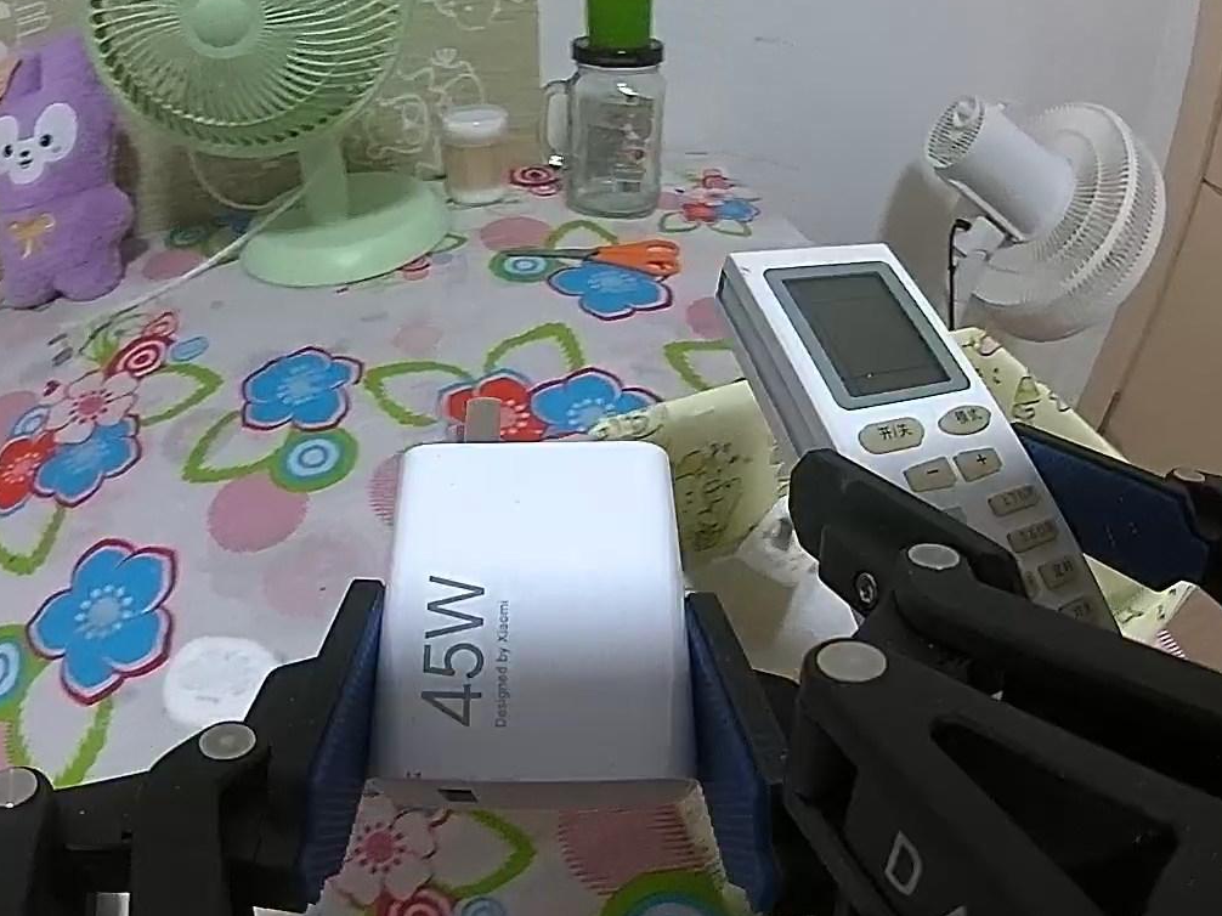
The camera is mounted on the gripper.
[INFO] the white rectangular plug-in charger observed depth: 10.0 centimeters
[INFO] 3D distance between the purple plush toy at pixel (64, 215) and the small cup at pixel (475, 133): 34.2 centimeters
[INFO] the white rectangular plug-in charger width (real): 4.2 centimeters
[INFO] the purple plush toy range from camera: 49.4 centimeters
